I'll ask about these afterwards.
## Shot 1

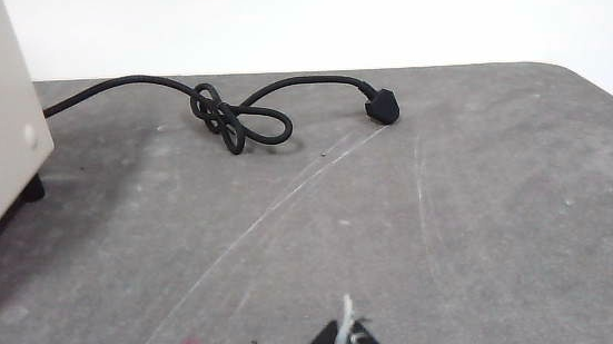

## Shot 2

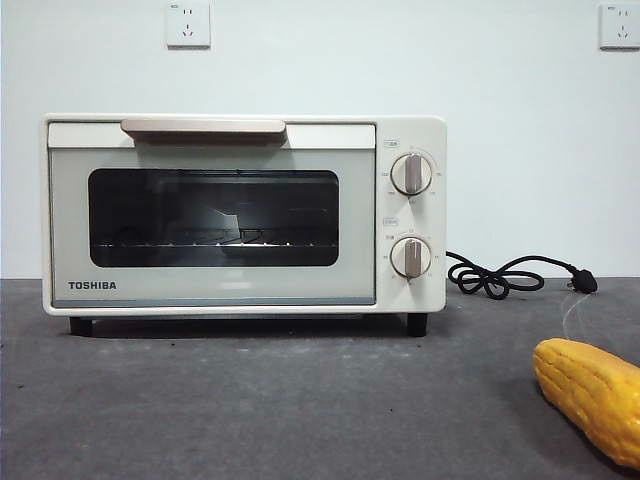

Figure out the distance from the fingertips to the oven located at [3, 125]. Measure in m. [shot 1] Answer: 0.337
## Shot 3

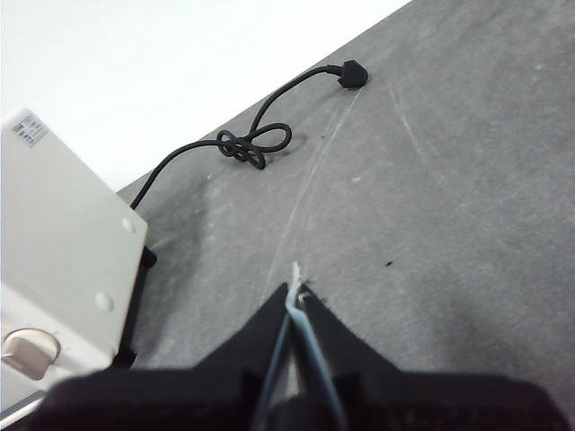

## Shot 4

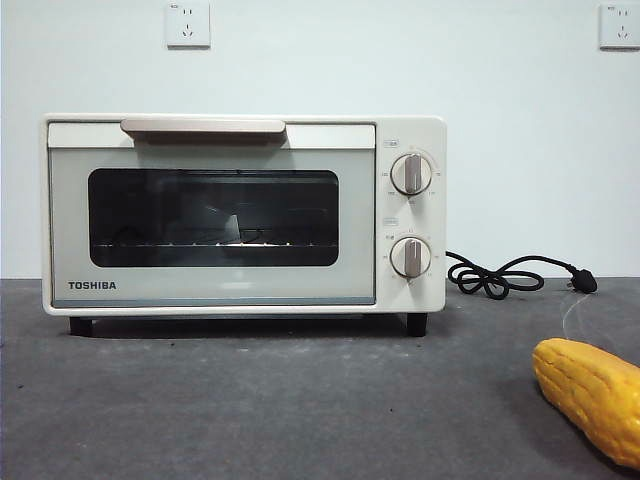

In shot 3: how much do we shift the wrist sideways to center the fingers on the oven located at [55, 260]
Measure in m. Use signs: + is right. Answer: -0.186
